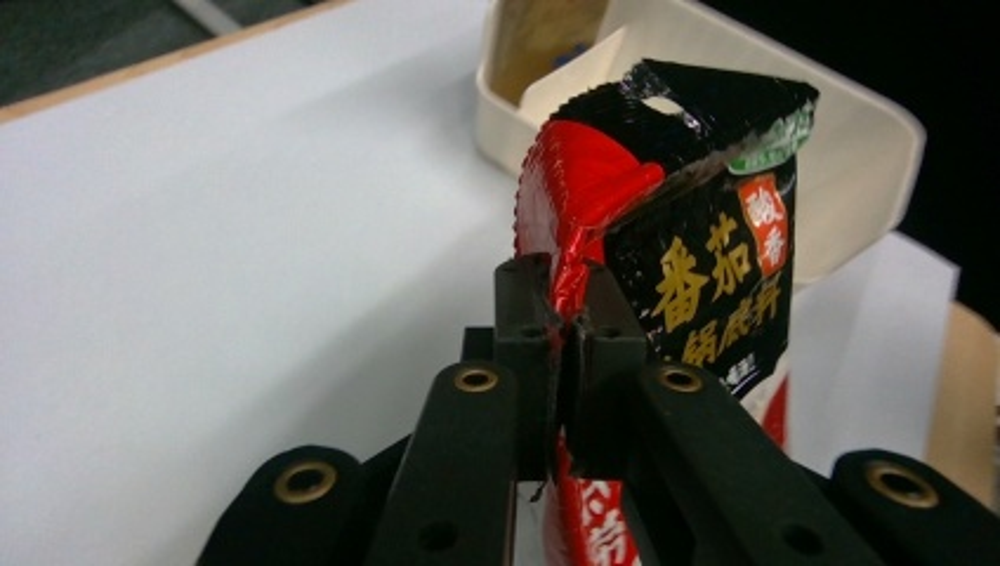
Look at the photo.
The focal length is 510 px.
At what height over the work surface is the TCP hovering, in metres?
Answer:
around 0.132 meters
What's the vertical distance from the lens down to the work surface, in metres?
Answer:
around 0.224 meters
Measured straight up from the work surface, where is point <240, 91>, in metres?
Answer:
around 0.000 meters
